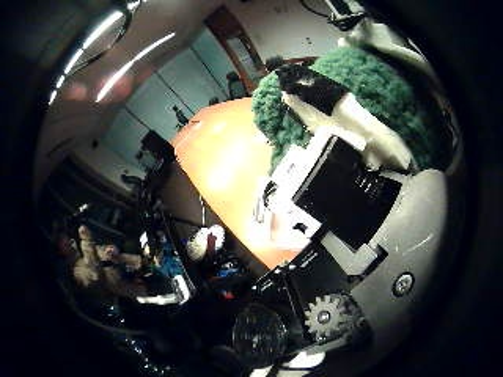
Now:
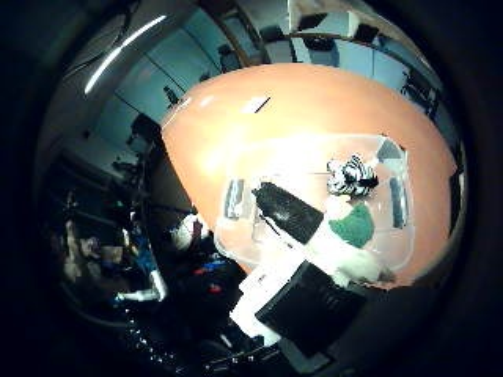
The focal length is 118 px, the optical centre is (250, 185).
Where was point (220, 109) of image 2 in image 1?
[236, 137]
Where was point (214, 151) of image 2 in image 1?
[235, 174]
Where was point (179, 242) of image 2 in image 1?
[194, 253]
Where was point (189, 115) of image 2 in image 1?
[205, 139]
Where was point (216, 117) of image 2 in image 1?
[232, 144]
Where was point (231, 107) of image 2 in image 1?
[246, 137]
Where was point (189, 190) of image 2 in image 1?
[214, 205]
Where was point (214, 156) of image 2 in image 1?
[235, 178]
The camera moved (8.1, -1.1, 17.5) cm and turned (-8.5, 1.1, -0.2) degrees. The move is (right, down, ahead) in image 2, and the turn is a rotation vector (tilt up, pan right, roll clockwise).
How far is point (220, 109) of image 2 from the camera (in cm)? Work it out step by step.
Same point in image 1: (236, 137)
Lens distortion: too large to triangulate
Depth ~ 83.0 cm
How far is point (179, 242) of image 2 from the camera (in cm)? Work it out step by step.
Same point in image 1: (194, 253)
Lens distortion: too large to triangulate
Depth ~ 103.8 cm
